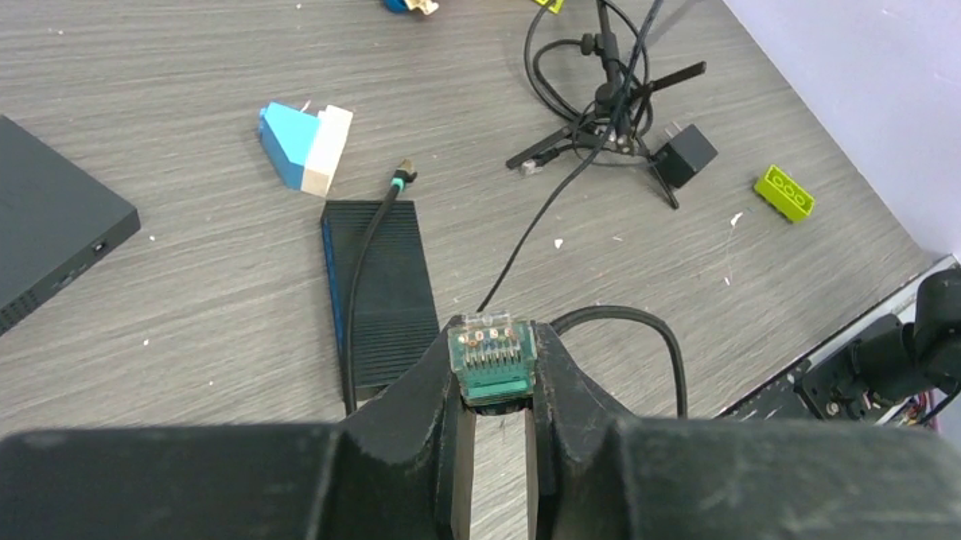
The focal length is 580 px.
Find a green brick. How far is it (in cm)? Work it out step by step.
Position in the image: (774, 187)
Opposite edges: (763, 176), (808, 216)
Span in pixels = √((808 - 763)² + (216 - 176)²) = 60 px
Actual span ≈ 6.7 cm
Depth = focal length · actual span / span in pixels = 580 · 6.7 / 60 = 64.8 cm
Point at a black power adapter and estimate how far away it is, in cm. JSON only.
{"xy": [687, 154], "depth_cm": 58.6}
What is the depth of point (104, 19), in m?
0.442
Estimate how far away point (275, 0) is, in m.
0.518
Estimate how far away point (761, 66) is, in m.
0.809
